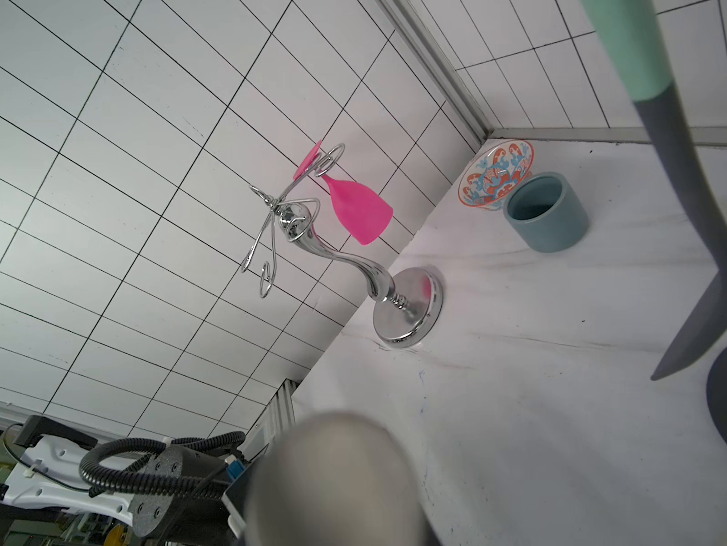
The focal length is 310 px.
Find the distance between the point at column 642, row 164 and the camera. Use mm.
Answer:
411 mm.
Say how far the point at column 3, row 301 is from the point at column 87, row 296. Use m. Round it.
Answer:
0.13 m.
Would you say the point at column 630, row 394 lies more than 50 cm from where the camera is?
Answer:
No.
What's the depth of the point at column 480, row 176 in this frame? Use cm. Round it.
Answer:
56 cm.
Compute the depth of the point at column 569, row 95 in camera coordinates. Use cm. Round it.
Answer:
48 cm.
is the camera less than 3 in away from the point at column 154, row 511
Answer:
No.
